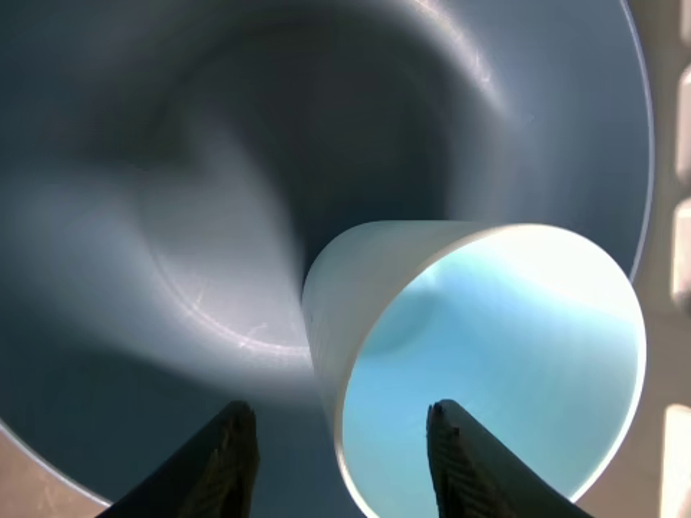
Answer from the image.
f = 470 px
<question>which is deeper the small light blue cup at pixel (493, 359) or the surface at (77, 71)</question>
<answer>small light blue cup at pixel (493, 359)</answer>
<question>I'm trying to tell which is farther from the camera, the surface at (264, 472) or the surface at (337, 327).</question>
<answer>surface at (264, 472)</answer>
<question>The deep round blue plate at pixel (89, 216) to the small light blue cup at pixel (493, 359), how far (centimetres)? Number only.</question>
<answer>13.2</answer>
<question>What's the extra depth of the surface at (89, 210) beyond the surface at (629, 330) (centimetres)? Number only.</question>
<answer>3.0</answer>
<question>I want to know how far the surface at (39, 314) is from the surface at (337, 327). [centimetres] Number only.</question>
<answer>8.3</answer>
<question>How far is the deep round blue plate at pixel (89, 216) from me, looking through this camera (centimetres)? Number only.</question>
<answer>14.0</answer>
